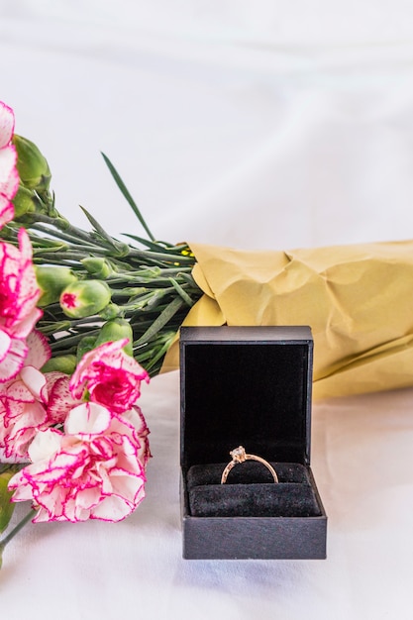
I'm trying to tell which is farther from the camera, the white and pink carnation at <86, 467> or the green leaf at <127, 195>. The green leaf sits farther back.
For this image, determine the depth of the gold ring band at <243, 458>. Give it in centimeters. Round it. 56 cm, roughly.
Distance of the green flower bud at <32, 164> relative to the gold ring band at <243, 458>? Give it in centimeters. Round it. Looks like 15 cm.
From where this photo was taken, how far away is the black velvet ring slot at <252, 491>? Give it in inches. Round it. That's 21 in.
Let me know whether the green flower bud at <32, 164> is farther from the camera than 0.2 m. yep
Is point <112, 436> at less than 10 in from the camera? nope
